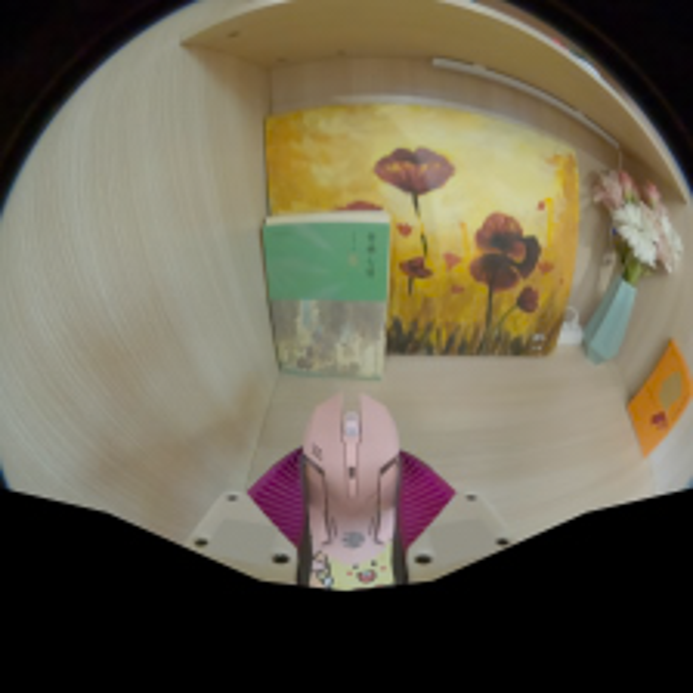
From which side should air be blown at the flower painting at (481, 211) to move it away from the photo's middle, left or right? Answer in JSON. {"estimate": "left"}
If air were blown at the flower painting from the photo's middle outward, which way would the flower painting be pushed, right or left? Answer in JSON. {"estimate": "right"}
